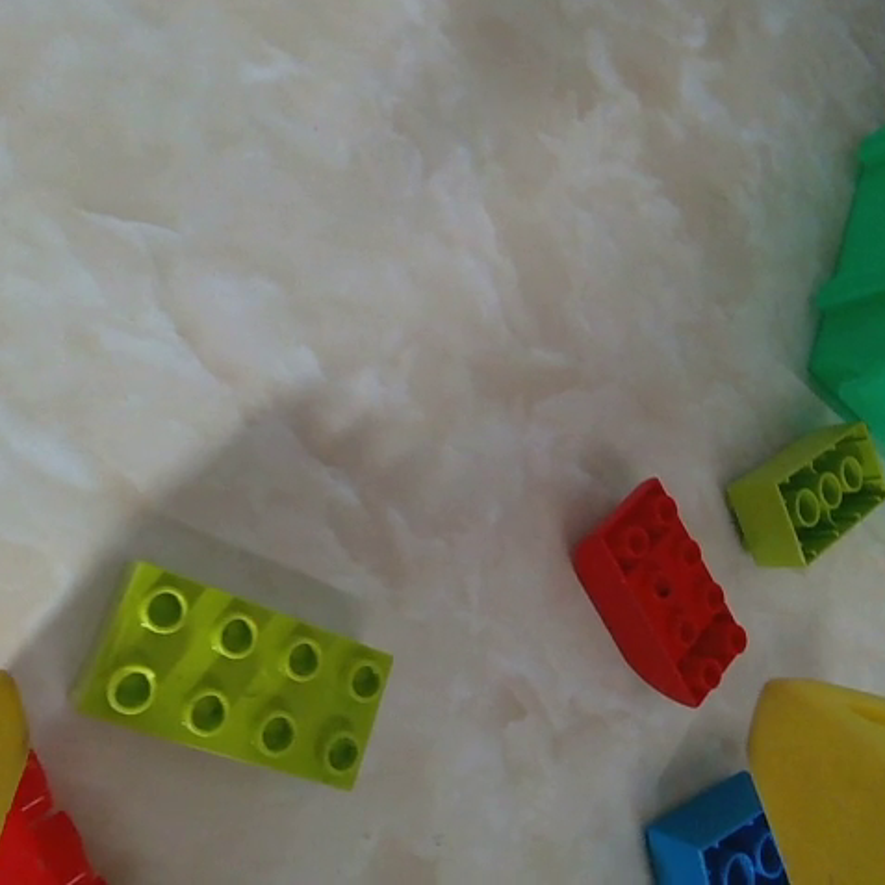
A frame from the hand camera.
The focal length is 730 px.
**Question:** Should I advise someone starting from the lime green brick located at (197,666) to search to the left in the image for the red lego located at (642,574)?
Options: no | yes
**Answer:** no

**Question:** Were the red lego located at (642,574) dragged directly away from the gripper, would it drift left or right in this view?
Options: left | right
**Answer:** right

